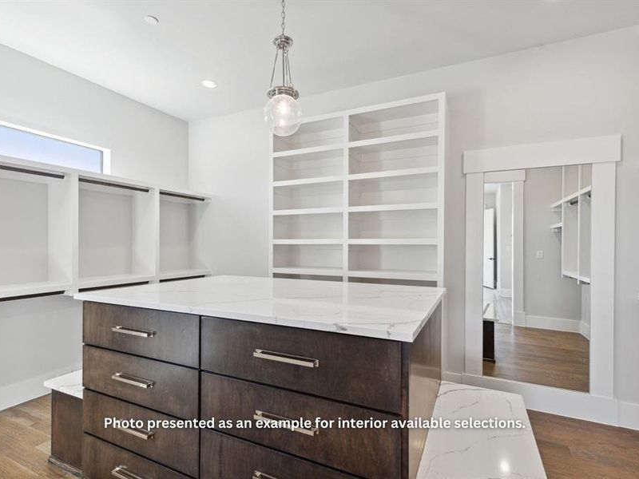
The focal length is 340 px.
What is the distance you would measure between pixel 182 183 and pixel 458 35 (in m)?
3.32

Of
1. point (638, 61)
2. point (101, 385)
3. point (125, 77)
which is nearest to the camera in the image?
point (101, 385)

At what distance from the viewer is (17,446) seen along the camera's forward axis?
2042 millimetres

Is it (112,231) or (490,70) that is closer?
(490,70)

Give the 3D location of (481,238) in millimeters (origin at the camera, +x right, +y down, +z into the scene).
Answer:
(1327, -9, 2788)

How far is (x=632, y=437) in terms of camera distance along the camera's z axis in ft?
7.23

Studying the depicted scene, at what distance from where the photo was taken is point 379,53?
270 centimetres

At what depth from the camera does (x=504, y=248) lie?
2765 mm

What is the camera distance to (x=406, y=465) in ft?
3.10

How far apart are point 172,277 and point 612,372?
3.79 m

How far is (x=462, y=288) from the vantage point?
284 centimetres

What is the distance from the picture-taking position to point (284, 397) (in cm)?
110

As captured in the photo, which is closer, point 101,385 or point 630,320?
point 101,385

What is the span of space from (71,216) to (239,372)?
2.35 m

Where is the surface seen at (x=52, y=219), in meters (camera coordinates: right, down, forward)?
(-2.21, -0.16, 2.77)

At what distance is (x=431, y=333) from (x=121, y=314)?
129cm

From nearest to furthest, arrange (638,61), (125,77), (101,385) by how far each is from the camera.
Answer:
(101,385) → (638,61) → (125,77)

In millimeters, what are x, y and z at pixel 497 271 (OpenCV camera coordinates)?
(1447, 264, 2768)

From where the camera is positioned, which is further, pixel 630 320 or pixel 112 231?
pixel 112 231

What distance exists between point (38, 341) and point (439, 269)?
330 cm

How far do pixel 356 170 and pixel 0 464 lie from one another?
10.3ft

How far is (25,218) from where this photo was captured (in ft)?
8.71

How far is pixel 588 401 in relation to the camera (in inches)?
95.5
